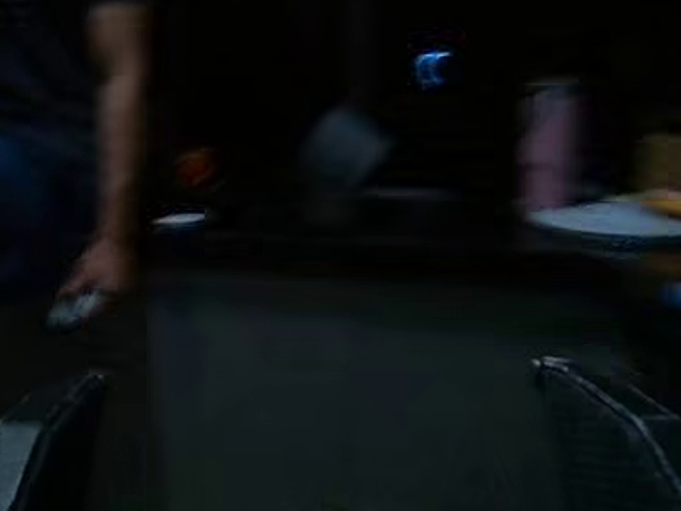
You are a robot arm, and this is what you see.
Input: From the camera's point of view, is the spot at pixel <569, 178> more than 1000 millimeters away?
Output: yes
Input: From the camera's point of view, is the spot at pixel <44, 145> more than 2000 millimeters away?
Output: no
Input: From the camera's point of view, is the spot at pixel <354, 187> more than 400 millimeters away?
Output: yes
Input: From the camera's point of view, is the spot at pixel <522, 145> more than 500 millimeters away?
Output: yes
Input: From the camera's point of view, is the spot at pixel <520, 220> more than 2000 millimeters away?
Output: no
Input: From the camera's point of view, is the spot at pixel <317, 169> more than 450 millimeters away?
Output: yes
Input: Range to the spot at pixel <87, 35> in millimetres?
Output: 998
